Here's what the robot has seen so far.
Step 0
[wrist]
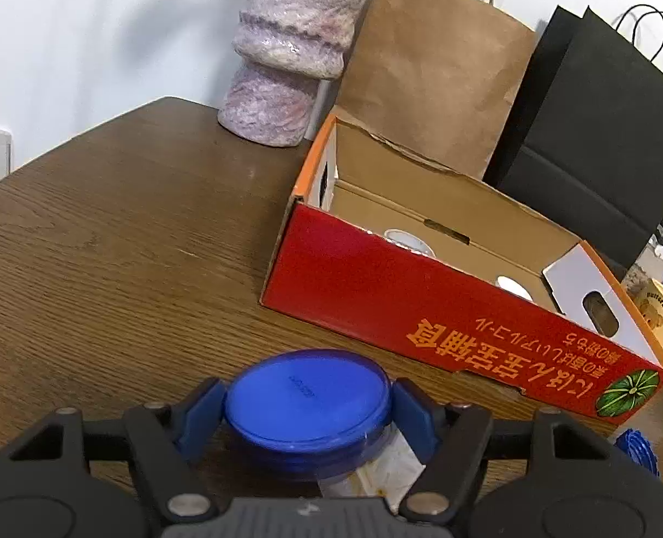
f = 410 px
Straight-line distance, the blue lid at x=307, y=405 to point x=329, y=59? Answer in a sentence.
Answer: The distance is about 0.379 m.
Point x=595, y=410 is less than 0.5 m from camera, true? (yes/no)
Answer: yes
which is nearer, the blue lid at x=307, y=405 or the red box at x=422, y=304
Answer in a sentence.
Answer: That would be the blue lid.
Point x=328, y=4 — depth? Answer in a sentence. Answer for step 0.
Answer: The depth is 0.352 m.
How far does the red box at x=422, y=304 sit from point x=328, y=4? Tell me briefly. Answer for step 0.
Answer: Around 0.323 m.
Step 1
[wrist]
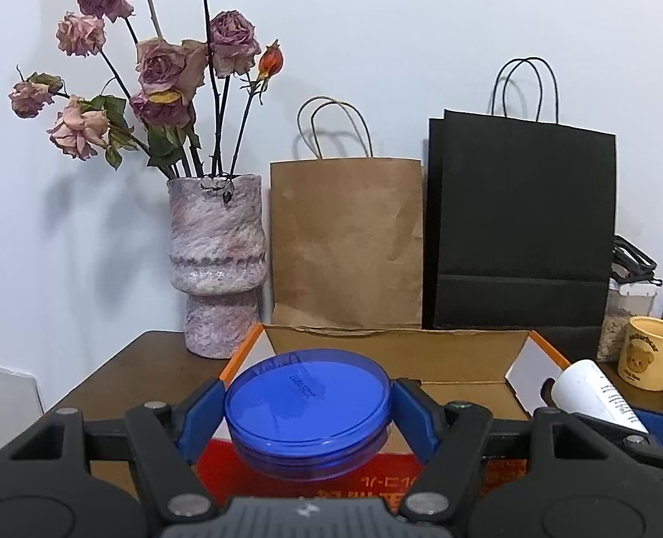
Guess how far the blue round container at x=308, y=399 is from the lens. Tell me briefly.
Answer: 0.140 m from the camera.
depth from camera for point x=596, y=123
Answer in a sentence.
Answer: It's roughly 0.525 m from the lens.
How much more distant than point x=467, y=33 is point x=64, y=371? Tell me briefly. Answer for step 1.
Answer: Just about 0.174 m.
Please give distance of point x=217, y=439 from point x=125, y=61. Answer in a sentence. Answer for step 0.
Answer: It comes to 0.581 m.
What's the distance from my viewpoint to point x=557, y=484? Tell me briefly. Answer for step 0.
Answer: About 0.058 m.
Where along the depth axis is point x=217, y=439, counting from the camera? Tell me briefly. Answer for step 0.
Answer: 0.154 m, roughly.
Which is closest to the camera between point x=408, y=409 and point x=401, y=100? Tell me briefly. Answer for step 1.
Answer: Point x=408, y=409, it seems.
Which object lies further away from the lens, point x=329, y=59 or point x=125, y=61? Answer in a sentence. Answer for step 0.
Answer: Point x=125, y=61 is more distant.
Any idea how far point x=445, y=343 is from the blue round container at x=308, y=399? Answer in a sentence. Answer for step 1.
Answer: My estimate is 0.346 m.
